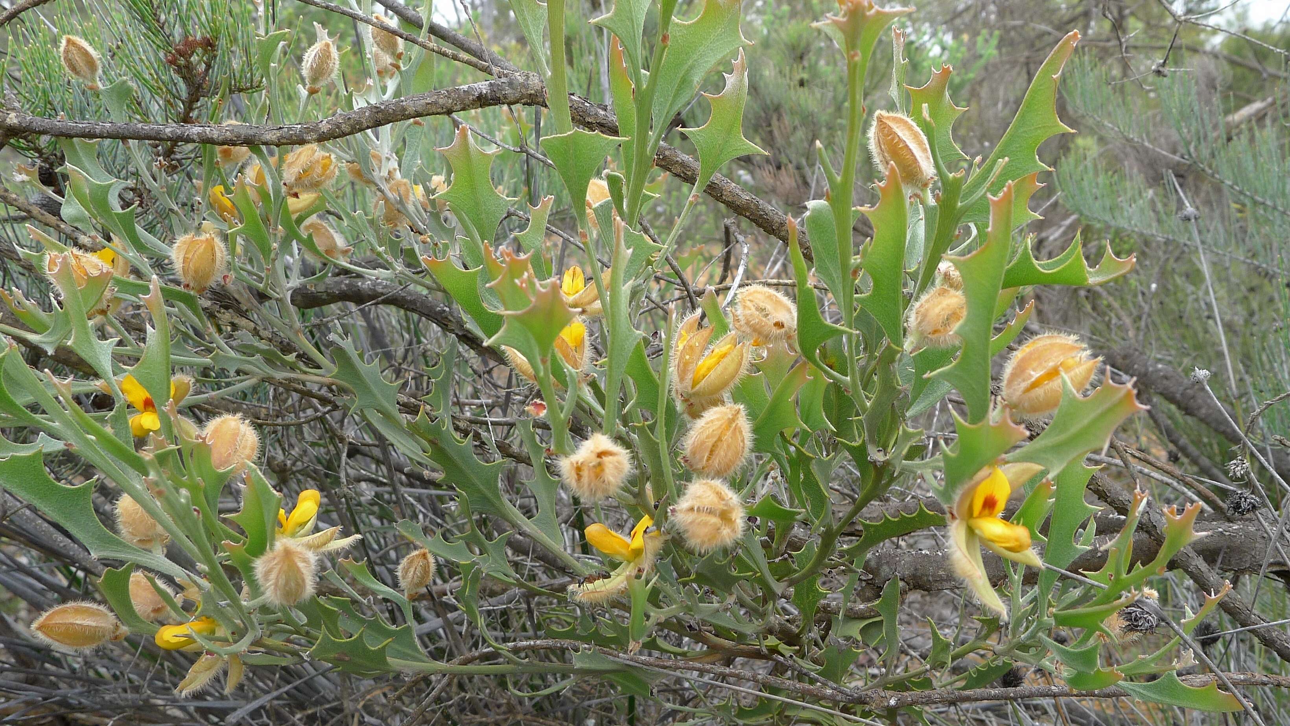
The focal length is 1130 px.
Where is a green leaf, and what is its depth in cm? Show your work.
Pixel: (1024, 131)
Endpoints: (975, 221), (1078, 31)
Size in pixels = √((1078 − 975)² + (221 − 31)²) = 216 px
Actual size ≈ 3.5 cm
Distance = focal length × actual size ÷ size in pixels = 1130 × 3.5 ÷ 216 = 18.3 cm
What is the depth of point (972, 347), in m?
0.155
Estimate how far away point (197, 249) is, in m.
0.240
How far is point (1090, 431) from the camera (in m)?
0.148
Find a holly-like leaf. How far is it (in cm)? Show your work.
Pixel: (724, 126)
Endpoints: (701, 190), (742, 49)
Size in pixels = √((742 − 701)² + (190 − 49)²) = 147 px
Actual size ≈ 2.5 cm
Distance = focal length × actual size ÷ size in pixels = 1130 × 2.5 ÷ 147 = 19.2 cm
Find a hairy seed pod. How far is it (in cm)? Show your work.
Pixel: (1046, 372)
Endpoints: (1004, 401), (1086, 348)
Size in pixels = √((1086 − 1004)² + (401 − 348)²) = 98 px
Actual size ≈ 1.5 cm
Distance = focal length × actual size ÷ size in pixels = 1130 × 1.5 ÷ 98 = 17.3 cm
